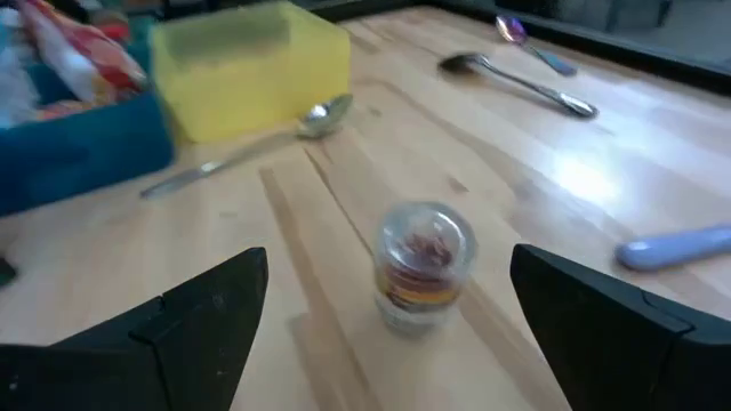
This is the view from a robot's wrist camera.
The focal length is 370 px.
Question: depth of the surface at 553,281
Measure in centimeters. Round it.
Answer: 9 centimeters

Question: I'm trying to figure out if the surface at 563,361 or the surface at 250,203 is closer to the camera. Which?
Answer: the surface at 563,361

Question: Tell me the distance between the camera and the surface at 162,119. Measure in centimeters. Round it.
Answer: 31 centimeters

